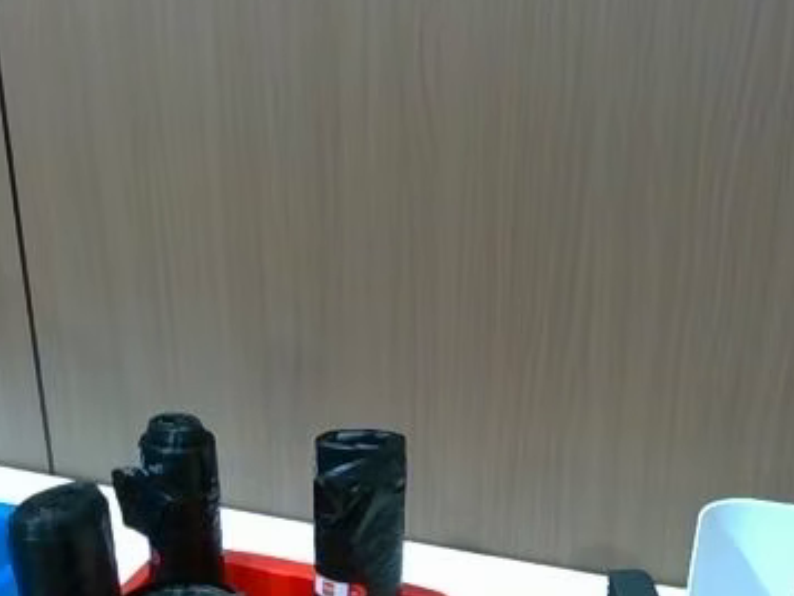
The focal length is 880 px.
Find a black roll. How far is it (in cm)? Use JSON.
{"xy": [361, 468], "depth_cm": 41.8}
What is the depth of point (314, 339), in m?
0.630
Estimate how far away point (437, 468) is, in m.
0.632
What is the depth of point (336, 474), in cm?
41.6
